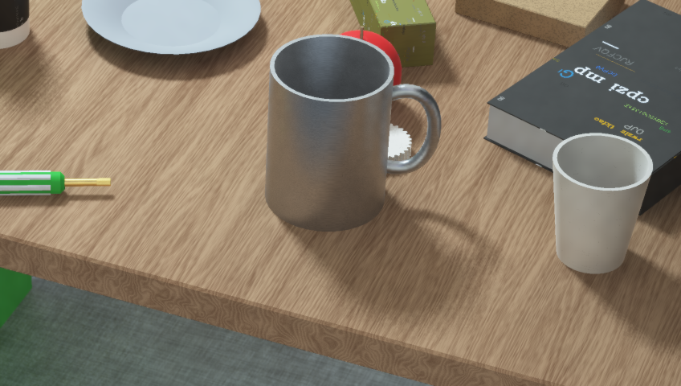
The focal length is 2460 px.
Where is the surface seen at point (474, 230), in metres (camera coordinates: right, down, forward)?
(0.095, 0.027, 1.747)

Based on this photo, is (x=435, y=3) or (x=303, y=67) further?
(x=435, y=3)

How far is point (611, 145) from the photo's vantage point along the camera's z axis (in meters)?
1.71

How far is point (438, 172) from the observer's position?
5.914 ft

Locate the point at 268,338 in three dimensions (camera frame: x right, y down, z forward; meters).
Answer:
(-0.049, 0.099, 1.679)

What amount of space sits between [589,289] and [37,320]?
146.0cm

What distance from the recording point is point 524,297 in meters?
1.69

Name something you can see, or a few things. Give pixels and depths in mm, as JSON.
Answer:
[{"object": "mug", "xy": [335, 137], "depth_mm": 1690}]

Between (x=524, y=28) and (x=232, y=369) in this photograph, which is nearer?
(x=524, y=28)

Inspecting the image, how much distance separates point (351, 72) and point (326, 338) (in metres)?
0.21

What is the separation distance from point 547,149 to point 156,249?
0.30 m

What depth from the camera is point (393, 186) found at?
1785 mm

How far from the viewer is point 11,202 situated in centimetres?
174.6

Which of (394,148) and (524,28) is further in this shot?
(524,28)

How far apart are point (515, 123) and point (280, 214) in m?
0.20

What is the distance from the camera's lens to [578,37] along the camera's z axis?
1.94 metres

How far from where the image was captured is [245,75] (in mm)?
1895

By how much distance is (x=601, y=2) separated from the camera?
1.97 m
